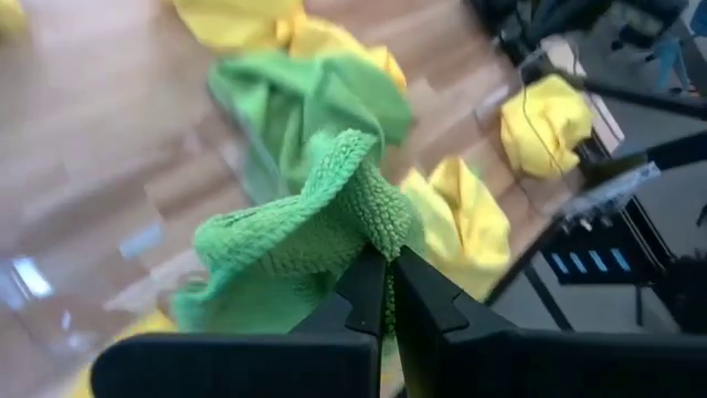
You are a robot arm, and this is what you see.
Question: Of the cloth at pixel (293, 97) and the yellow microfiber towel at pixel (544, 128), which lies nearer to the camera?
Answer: The cloth

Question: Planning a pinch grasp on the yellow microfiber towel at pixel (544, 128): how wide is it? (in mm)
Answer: Around 150 millimetres

